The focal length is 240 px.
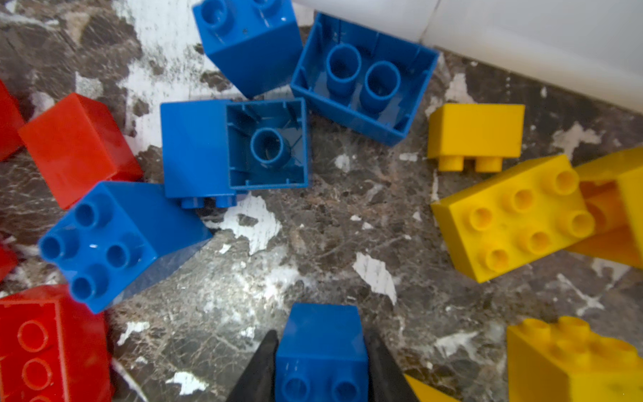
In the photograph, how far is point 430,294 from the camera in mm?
116

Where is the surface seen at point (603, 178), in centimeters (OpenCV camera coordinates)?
(9.9, -0.7, 8.5)

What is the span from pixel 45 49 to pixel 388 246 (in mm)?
193

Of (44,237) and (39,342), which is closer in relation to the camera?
(44,237)

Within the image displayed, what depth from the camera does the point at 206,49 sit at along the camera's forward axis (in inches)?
3.06

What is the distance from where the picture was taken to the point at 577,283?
0.113 m

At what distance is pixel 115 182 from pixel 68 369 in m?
0.083

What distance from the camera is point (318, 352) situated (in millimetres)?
78

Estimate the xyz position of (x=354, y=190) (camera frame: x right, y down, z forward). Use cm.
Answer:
(1.6, -0.5, 11.5)

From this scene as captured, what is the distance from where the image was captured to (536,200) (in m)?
0.091

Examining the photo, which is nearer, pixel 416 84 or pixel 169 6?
pixel 416 84

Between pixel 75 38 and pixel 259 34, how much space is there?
0.114 metres

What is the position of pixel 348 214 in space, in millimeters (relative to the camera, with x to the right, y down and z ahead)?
(13, 6, 116)

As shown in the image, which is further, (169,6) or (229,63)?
(169,6)

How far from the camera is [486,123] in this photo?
9.6cm

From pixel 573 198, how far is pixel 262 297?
13.7 centimetres

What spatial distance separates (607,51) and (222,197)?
0.459 ft

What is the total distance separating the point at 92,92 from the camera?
0.393 ft

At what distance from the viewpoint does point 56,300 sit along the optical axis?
3.93 inches

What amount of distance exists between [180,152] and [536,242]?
148 mm

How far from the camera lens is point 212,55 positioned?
7.9cm
